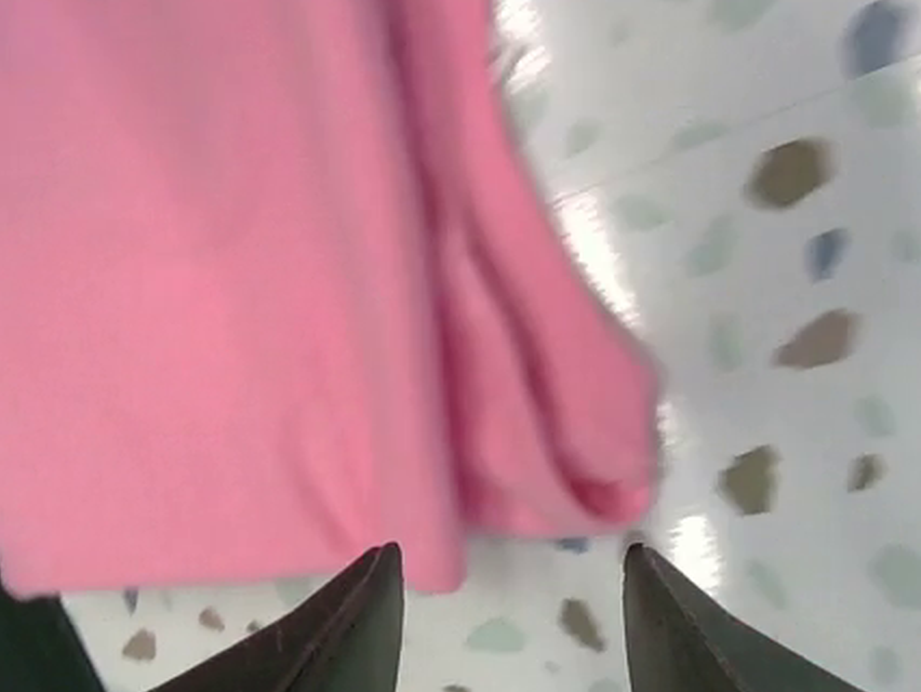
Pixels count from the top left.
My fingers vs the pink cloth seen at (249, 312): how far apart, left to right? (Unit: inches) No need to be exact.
Just about 3 inches to the left.

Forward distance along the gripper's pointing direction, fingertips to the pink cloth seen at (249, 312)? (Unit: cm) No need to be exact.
Something like 10 centimeters.

